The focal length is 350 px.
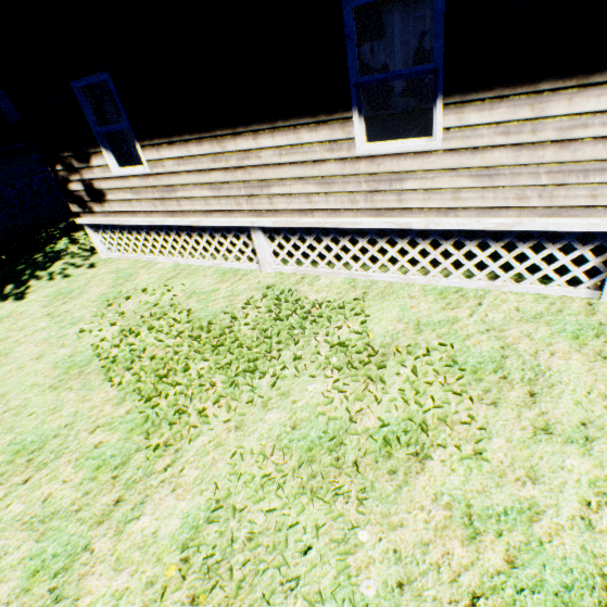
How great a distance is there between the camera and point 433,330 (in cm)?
441

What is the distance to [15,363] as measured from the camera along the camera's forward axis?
5.58m

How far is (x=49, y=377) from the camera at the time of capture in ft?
16.8

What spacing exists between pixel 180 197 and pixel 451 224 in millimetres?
4671

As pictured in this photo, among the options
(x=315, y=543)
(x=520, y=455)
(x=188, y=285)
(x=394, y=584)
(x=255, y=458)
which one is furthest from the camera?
(x=188, y=285)

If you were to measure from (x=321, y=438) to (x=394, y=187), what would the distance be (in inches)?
127

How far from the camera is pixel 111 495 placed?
133 inches

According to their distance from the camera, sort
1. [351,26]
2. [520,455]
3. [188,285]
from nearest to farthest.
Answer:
[520,455], [351,26], [188,285]

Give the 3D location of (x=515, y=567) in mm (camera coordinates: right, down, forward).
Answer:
(1431, 1780, 2397)

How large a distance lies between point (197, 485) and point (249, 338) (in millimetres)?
2063

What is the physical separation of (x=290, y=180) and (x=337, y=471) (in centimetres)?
394

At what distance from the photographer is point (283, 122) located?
4.68 metres

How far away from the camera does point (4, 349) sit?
600 cm

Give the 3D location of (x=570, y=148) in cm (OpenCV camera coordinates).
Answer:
(274, -160, 353)

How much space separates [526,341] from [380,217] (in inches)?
93.5

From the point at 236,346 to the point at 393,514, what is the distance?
9.40 feet

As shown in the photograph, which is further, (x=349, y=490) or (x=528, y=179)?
(x=528, y=179)

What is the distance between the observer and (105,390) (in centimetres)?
464

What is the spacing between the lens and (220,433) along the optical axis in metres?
3.73

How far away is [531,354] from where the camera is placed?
3.82m

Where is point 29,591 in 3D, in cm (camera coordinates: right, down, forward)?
(-219, 229, 284)

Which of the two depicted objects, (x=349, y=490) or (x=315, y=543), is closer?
(x=315, y=543)

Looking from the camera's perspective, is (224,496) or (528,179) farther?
(528,179)
